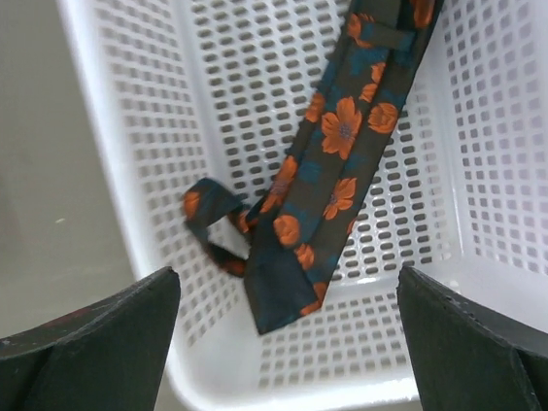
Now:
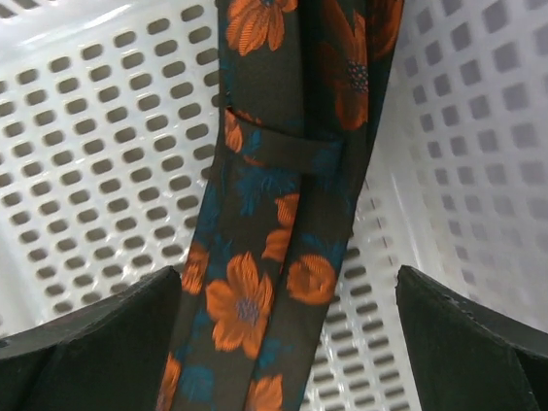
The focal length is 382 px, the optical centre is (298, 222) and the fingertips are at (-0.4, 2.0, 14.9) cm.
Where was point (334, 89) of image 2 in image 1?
[415, 5]
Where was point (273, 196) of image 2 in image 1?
[371, 64]
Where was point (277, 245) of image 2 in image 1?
[369, 92]
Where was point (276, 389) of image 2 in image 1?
[351, 186]
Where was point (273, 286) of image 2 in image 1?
[362, 117]
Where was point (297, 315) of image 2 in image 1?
[371, 139]
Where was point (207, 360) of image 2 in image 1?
[317, 158]
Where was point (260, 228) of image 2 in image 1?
[360, 82]
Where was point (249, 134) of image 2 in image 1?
[364, 27]
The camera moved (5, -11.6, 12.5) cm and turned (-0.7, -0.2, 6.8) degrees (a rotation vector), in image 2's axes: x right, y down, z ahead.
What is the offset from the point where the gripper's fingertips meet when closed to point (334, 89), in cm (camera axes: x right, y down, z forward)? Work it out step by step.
Match in image 1: (415, 5)
Lens distortion: small
With the camera's turn undone = (415, 5) rotated by (0.7, 0.2, -6.8) degrees = (390, -14)
Parallax in y = -14 - 89 = -103 px
Pixels from centre = -14 - 222 = -236 px
Depth = (focal length · move down - pixels from centre · move ahead) / parallax = (382 · (-11.6) - (-236) · 12.5) / (-103) = (-4431.2 - (-2950)) / (-103) = -1481.2 / (-103) = 14.4 cm
Right of the camera = (x - centre x) · depth / focal length = (334 - 298) · 14.4 / 382 = 1.4 cm
Down from the camera = (y - centre y) · depth / focal length = (89 - 222) · 14.4 / 382 = -5.0 cm
Offset = (right, down, depth) - fingertips = (1.4, -5.0, 14.4) - (-0.4, 2.0, 14.9) = (1.8, -7.0, -0.5) cm
Would the fingertips close on that exact spot? no
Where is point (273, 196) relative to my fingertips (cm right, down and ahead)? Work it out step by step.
Match in image 1: (371, 64)
Lens distortion: small
With the camera's turn undone = (371, 64) rotated by (0.7, 0.2, -6.8) degrees = (353, 51)
Parallax in y = 51 - 196 = -145 px
Pixels from centre = 51 - 222 = -171 px
Depth = (focal length · move down - pixels from centre · move ahead) / parallax = (382 · (-11.6) - (-171) · 12.5) / (-145) = (-4431.2 - (-2137.5)) / (-145) = -2293.7 / (-145) = 15.8 cm
Right of the camera = (x - centre x) · depth / focal length = (273 - 298) · 15.8 / 382 = -1.0 cm
Down from the camera = (y - centre y) · depth / focal length = (196 - 222) · 15.8 / 382 = -1.1 cm
Offset = (right, down, depth) - fingertips = (-1.0, -1.1, 15.8) - (-0.4, 2.0, 14.9) = (-0.6, -3.1, 0.9) cm
Would the fingertips close on that exact spot? no
